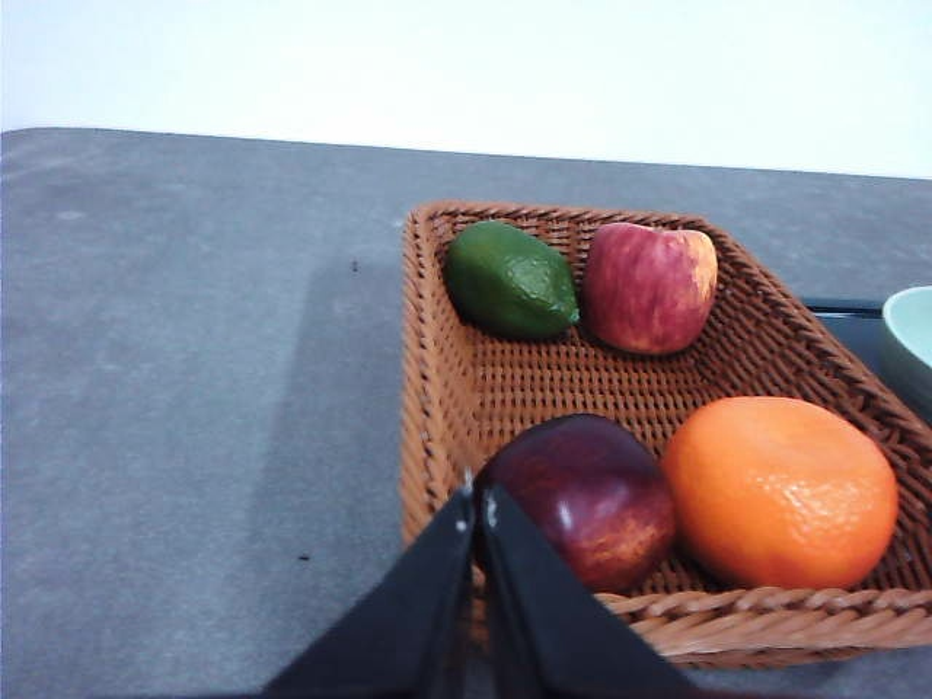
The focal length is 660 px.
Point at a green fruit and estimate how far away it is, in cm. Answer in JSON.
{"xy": [510, 283], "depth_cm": 35.0}
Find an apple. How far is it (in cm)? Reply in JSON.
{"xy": [648, 280], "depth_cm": 33.5}
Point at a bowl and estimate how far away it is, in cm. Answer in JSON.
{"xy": [907, 309], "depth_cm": 36.9}
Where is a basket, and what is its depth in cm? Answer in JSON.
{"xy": [476, 386], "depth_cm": 33.6}
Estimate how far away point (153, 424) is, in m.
0.31
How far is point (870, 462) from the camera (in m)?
0.22
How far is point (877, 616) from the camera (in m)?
0.18
